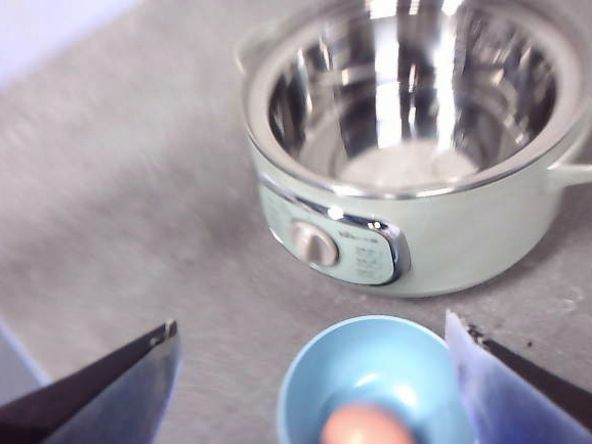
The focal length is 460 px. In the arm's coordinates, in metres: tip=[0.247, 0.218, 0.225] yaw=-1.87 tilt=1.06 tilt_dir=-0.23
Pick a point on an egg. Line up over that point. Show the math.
Egg: pixel (370, 441)
Going straight down, the gripper lands: below the image
Gap right in the image ≈ 0.011 m
Gap up in the image ≈ 0.023 m
Image right, in the arm's axes = (cos(yaw), sin(yaw)) = (cos(-1.87), sin(-1.87)) = (-0.295, -0.956)
Image up, in the arm's axes = (-sin(yaw), cos(yaw)) = (0.956, -0.295)
Move = gap right × image right + gap up × image up = 0.011 × (-0.295, -0.956) + 0.023 × (0.956, -0.295) = (0.019, -0.017) m
New position = tip + move = (0.247, 0.218) + (0.019, -0.017) = (0.266, 0.201) m
Length of the move = √(0.019² + (-0.017)²) = 0.025 m
Lined up already (within 0.02 m)? 0.025 ≥ 0.02, so no
